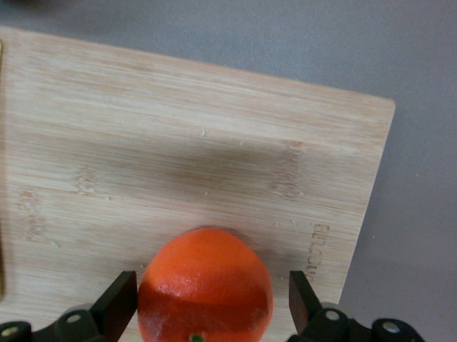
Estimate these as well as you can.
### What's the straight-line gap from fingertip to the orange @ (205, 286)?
about 0.033 meters

